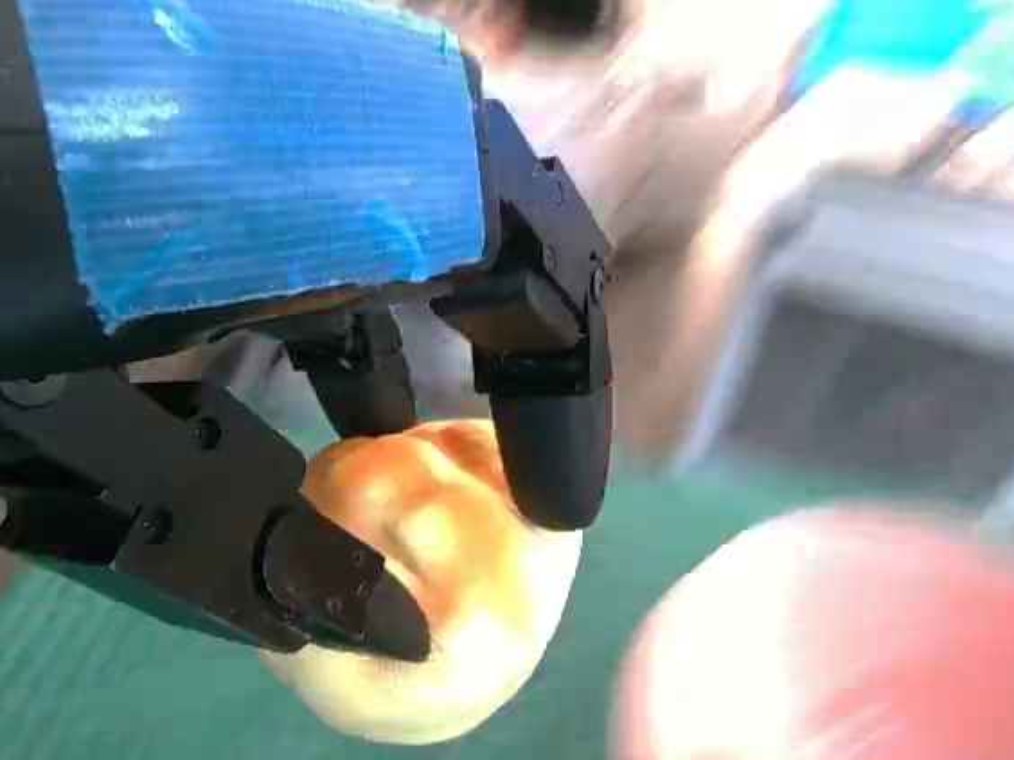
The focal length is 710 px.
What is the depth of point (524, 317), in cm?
11.1
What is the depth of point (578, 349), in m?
0.126
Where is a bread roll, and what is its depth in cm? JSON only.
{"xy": [434, 604], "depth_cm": 12.7}
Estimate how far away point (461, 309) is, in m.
0.109
